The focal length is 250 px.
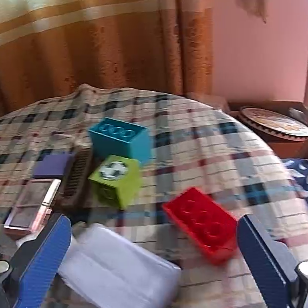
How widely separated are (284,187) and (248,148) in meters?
0.07

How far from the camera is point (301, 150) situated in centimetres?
35.2

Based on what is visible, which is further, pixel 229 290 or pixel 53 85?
pixel 53 85

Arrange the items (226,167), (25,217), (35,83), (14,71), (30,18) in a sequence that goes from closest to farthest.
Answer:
1. (25,217)
2. (226,167)
3. (30,18)
4. (14,71)
5. (35,83)

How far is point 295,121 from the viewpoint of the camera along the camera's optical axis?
2.417 feet

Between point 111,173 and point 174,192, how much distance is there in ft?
0.20

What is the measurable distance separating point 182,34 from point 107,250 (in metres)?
0.57

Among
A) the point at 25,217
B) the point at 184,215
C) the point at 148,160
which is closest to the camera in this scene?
the point at 184,215

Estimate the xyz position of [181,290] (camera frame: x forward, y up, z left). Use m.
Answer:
(0.151, -0.095, -0.019)

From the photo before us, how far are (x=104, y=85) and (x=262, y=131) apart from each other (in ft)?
1.53

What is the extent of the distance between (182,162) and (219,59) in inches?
25.51

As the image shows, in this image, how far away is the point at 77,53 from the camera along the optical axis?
642 millimetres

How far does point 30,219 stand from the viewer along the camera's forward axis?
0.20m

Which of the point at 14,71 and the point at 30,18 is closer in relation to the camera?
the point at 30,18

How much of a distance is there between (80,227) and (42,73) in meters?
0.59

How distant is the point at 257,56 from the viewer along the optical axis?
0.78 m

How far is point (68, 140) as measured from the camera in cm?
33.7

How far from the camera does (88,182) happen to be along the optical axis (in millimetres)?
252

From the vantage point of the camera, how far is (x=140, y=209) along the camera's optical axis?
8.76 inches

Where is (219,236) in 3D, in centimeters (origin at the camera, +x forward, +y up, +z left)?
(15.7, -5.6, -4.4)

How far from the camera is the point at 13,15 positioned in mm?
552

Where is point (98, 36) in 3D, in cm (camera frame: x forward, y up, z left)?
(58.5, 30.8, 14.5)

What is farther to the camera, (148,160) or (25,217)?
(148,160)
